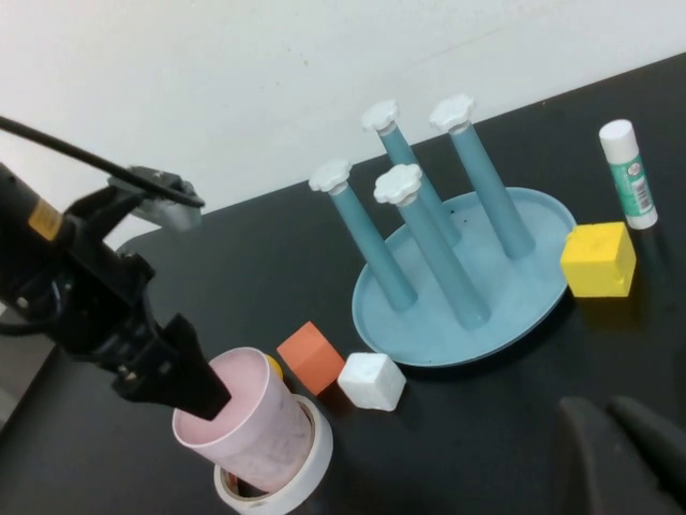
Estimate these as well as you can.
1. I need the actual distance from the point at (x=209, y=239) to the orange block at (x=312, y=357), not the on-screen one.
A: 30.2 centimetres
B: 43.4 centimetres
A
2. How far are the point at (x=361, y=220) and the point at (x=438, y=149) from each other?
A: 20.9 centimetres
B: 9.7 centimetres
A
3. Could you check if the point at (x=209, y=239) is closer to the camera than 90 centimetres?
A: No
B: Yes
B
4. Of the orange block at (x=312, y=357) and the point at (x=438, y=149), which sits deeper in the scene?
A: the orange block at (x=312, y=357)
B: the point at (x=438, y=149)
B
5. does the point at (x=590, y=227) sit closer to the lens than the point at (x=490, y=99) does
A: No
B: Yes
B
